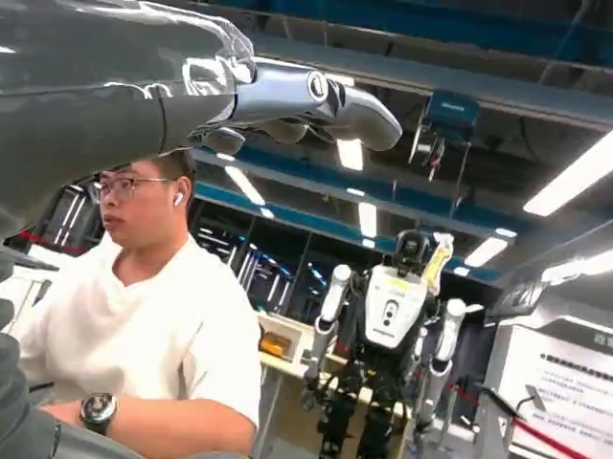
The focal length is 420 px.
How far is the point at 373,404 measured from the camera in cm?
200.4

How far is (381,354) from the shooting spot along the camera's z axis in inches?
79.10

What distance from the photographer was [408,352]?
6.585 feet

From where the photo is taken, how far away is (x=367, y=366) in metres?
2.042

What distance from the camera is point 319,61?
2.483 meters

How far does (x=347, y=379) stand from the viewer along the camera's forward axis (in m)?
2.038
